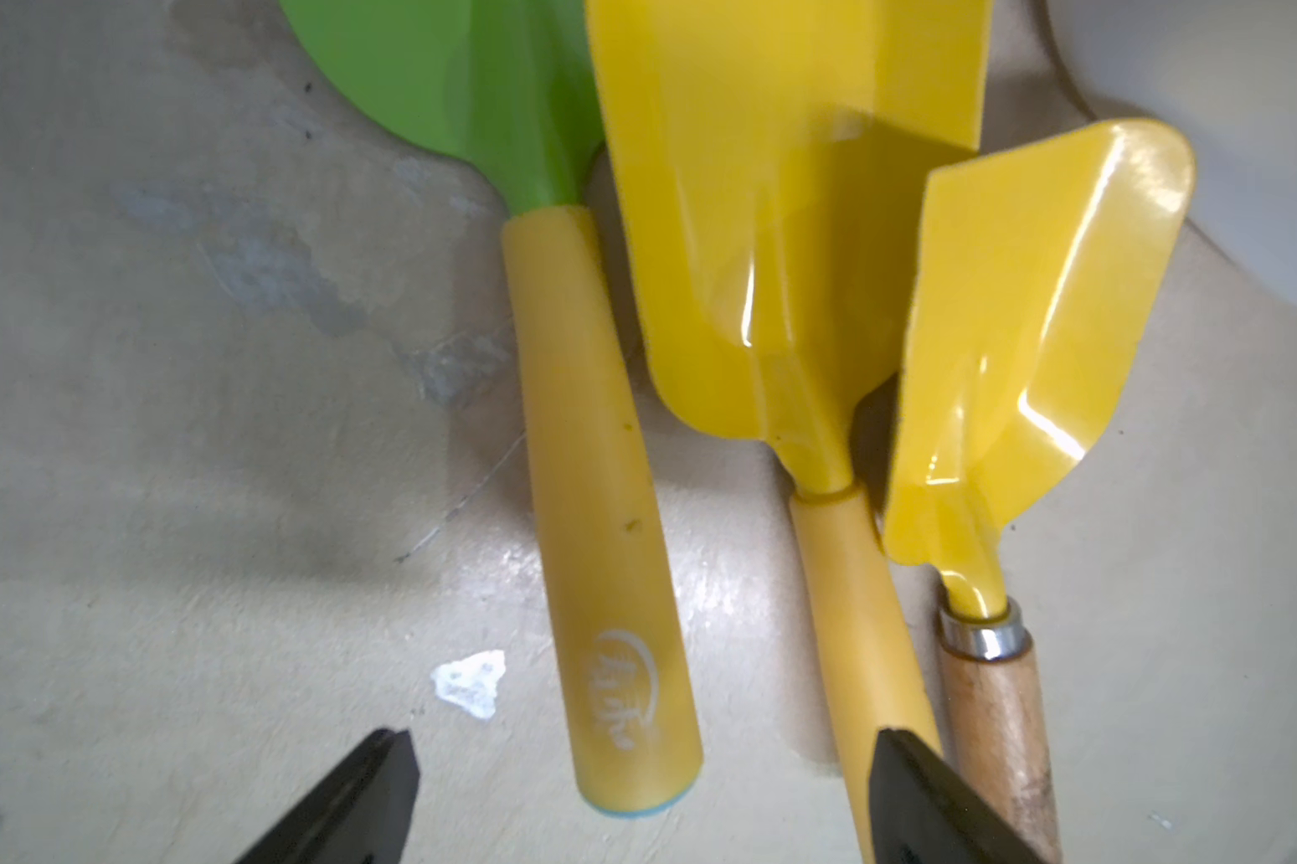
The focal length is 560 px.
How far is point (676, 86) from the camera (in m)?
0.087
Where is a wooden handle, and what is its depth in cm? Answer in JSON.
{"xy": [993, 692], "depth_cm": 13.9}
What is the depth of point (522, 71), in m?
0.092
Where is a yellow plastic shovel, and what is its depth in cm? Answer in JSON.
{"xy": [792, 71], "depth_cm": 9.3}
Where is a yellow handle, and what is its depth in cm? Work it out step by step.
Position in the image: (602, 546)
Edges: (544, 208), (646, 810)
Span in the image = √((646 - 544)² + (810 - 208)²) = 611 px
Physical span ≈ 9.8 cm
Depth = focal length × physical span / span in the image = 560 × 9.8 / 611 = 9.0 cm
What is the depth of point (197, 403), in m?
0.100
